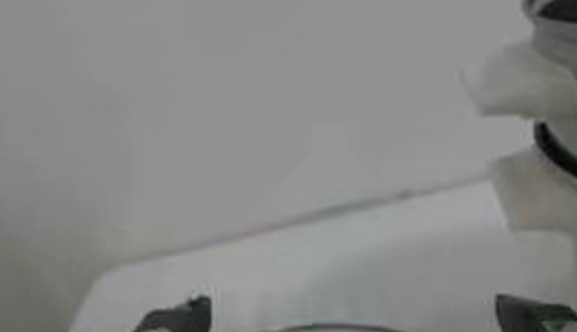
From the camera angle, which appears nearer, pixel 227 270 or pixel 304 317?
pixel 304 317

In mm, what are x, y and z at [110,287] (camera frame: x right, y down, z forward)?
(-168, 115, 684)

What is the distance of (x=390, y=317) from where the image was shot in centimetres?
52.2

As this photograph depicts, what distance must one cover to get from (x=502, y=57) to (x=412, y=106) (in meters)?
0.34

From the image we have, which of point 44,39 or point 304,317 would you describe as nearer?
point 304,317

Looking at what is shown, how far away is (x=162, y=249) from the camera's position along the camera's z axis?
2.396ft

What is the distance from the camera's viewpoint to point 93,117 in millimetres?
686

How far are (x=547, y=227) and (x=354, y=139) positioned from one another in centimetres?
37.2

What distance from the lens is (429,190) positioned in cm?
71.2

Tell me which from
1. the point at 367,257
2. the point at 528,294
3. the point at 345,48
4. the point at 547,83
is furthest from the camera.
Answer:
the point at 345,48

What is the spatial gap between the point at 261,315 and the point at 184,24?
0.28 m

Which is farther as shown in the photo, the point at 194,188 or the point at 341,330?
the point at 194,188

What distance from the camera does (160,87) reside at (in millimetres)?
679

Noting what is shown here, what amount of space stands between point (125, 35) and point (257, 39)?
12.2 cm

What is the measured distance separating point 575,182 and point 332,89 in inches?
14.97

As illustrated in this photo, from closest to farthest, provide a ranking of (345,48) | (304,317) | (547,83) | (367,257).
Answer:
1. (547,83)
2. (304,317)
3. (367,257)
4. (345,48)

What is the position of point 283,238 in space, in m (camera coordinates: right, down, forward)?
(-0.004, 0.070, 0.697)

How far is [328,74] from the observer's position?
2.227 ft

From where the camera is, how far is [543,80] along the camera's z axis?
314 millimetres

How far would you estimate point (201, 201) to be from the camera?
0.72 meters

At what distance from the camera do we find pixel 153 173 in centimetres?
70.6

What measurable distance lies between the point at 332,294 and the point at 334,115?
7.66 inches

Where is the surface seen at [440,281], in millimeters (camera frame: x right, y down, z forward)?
(119, 89, 550)
